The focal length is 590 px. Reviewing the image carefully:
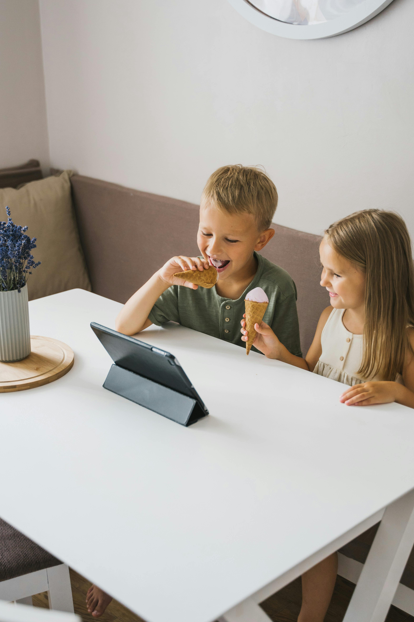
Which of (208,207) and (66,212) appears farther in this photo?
(66,212)

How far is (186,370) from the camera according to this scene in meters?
1.34

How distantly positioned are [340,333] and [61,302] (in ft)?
2.60

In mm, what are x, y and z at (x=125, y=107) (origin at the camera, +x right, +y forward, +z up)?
(-356, 2562, 887)

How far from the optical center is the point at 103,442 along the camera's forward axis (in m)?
1.05

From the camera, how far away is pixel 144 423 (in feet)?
3.69

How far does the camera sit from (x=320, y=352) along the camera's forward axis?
1.67 m

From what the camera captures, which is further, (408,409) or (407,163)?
(407,163)

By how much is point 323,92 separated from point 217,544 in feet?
5.12

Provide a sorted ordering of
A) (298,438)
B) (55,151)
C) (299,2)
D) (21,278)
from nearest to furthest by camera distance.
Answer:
(298,438) < (21,278) < (299,2) < (55,151)

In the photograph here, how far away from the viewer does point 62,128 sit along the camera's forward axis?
290 cm

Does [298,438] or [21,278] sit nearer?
[298,438]

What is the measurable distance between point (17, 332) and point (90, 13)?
6.04 ft

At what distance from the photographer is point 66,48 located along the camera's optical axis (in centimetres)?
273

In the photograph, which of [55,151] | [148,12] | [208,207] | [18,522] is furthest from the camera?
[55,151]

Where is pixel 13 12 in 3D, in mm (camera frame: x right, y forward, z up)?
(-893, 2708, 1377)

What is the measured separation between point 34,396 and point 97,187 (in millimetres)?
1601

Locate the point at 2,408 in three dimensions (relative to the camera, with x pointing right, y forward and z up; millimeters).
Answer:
(-402, 1158, -191)

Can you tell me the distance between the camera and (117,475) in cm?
96

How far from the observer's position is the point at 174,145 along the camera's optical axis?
2.42m

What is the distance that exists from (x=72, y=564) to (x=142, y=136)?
2071 millimetres

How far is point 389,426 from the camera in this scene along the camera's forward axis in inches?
44.8

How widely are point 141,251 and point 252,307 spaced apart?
1226mm
